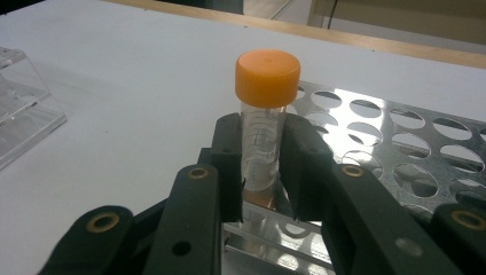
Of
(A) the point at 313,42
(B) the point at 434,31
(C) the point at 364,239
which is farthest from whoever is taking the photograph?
(B) the point at 434,31

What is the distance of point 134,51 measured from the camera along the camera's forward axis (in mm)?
349

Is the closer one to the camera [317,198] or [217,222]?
[217,222]

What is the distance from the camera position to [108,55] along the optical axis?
339mm

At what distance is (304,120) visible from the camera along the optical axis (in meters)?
0.092

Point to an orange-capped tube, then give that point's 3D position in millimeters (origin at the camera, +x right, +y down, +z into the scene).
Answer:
(263, 128), at (7, -3, 80)

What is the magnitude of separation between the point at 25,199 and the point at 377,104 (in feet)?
0.845

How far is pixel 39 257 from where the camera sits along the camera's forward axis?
0.516 ft

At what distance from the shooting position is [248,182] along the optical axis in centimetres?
9.8

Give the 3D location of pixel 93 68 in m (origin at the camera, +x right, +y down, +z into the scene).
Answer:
(-0.190, -0.088, 0.315)

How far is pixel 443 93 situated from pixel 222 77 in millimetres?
260

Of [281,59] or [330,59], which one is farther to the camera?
[330,59]

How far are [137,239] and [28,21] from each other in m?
0.529

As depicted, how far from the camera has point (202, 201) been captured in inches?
2.41

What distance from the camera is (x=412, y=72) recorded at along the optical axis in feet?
1.048

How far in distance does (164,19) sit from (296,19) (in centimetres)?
213.7

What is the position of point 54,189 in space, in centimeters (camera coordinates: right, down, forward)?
(-14.6, 4.1, 19.2)

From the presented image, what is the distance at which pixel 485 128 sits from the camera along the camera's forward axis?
5.53 inches
